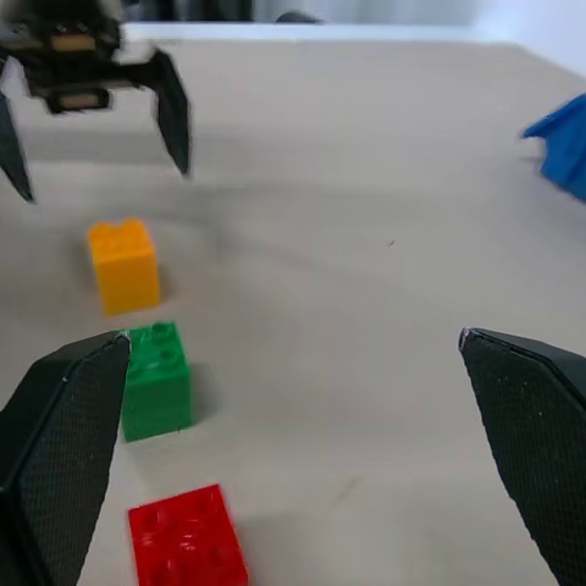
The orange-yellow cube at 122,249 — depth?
Looks like 23.8 cm.
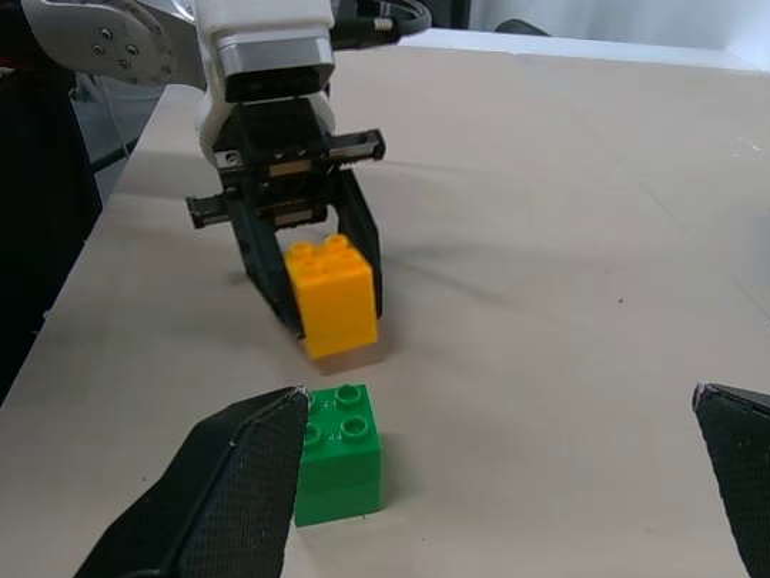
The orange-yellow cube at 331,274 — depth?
Looks like 21.7 cm.
